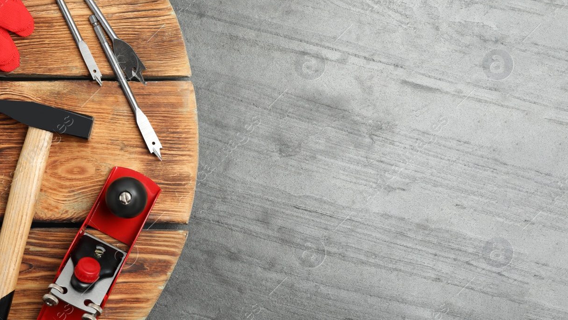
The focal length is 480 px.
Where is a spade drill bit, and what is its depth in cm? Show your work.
Pixel: (129, 94)
Opposite edges: (92, 16), (161, 158)
Apparent size = sqrt((161 - 92)**2 + (158 - 16)**2) = 158 px
Actual size ~ 15.6 cm
Distance = focal length * actual size / apparent size = 480 * 15.6 / 158 = 47.4 cm
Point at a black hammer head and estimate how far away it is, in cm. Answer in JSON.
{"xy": [45, 117], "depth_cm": 46.0}
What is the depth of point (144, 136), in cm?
47.2
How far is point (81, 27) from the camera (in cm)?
49.0
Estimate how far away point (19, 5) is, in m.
0.485
